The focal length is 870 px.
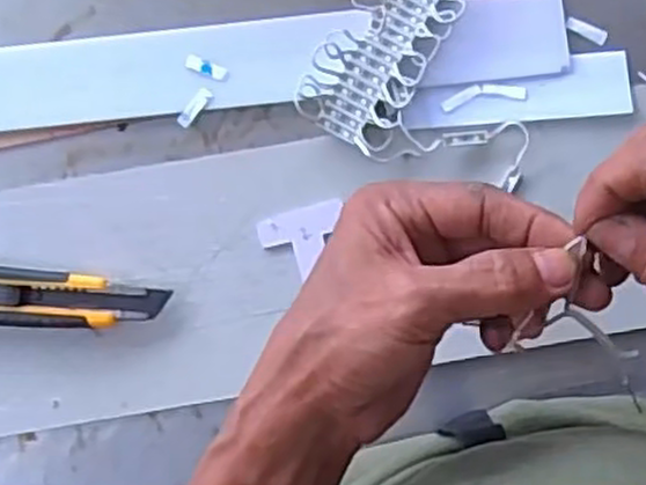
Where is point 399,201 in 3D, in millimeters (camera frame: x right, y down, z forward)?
(30, -16, 335)

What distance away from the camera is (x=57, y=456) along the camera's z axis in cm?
52.3

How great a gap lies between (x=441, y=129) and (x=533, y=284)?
20.0 centimetres

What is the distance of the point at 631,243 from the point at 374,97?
0.220 meters

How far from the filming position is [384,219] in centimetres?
33.1

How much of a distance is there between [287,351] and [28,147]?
279mm

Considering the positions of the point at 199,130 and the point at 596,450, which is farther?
the point at 199,130

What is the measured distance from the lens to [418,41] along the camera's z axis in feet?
1.582

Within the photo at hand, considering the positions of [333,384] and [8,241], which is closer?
[333,384]

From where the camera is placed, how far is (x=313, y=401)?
1.046ft

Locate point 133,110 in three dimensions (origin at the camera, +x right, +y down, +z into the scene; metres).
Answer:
(-0.109, -0.077, 0.519)

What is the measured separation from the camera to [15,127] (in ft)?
1.730

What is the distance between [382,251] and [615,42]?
9.92 inches

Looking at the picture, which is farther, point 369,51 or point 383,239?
point 369,51

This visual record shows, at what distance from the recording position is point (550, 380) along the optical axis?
488 millimetres

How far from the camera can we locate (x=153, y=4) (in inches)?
20.75

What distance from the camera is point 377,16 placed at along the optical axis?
1.599ft

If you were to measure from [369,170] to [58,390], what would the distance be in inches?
8.48

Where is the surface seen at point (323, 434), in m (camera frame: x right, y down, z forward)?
(0.001, 0.071, 0.328)

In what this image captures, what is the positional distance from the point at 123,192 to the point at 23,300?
79mm

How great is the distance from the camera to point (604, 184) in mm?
297
